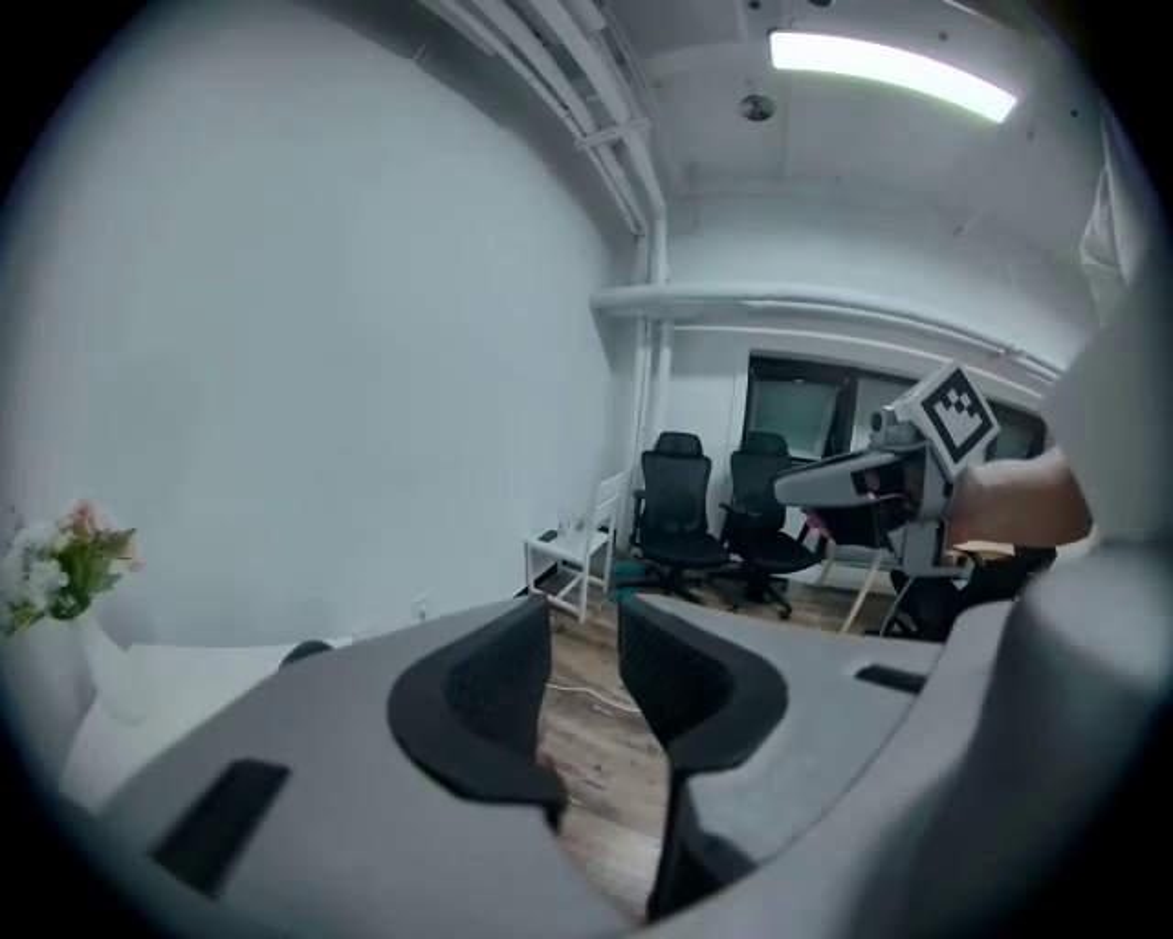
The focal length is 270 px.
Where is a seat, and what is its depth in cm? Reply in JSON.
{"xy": [673, 540], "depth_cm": 169.7}
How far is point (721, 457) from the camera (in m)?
2.17
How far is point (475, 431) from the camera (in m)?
1.19
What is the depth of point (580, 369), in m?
1.92
